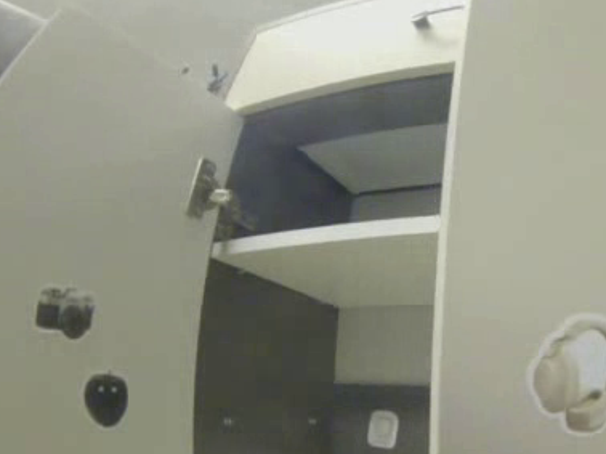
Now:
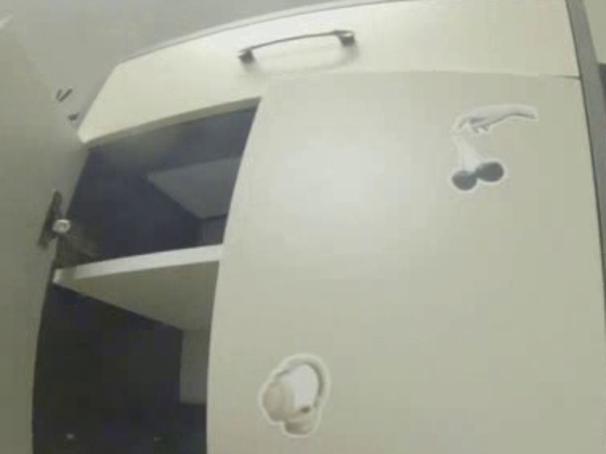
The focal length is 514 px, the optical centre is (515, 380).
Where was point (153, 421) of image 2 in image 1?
[309, 402]
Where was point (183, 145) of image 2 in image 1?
[353, 112]
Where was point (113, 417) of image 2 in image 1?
[271, 399]
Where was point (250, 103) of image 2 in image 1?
[440, 68]
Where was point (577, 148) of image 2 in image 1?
out of view
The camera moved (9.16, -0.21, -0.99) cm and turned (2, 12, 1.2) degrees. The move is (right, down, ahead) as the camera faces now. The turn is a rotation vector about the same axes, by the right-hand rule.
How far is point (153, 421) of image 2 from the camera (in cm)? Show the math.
In image 1: (309, 402)
Lens distortion: too large to triangulate
Depth ≈ 53.3 cm
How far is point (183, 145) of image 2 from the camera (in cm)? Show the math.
In image 1: (353, 112)
Lens distortion: too large to triangulate
Depth ≈ 39.2 cm
